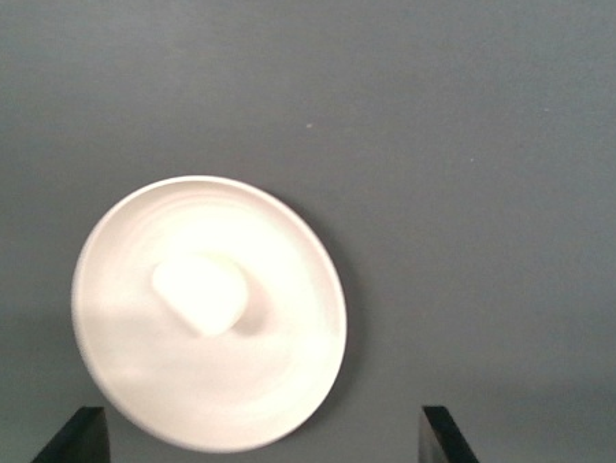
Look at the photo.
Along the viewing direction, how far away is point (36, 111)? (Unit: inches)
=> It's roughly 15.1 in from the lens.
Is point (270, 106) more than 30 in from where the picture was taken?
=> no
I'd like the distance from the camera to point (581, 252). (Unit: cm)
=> The depth is 34.9 cm.
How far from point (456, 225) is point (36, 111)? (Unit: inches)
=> Roughly 12.3 in.
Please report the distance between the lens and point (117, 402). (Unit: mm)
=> 388 mm or so.
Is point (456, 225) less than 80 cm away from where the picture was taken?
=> yes
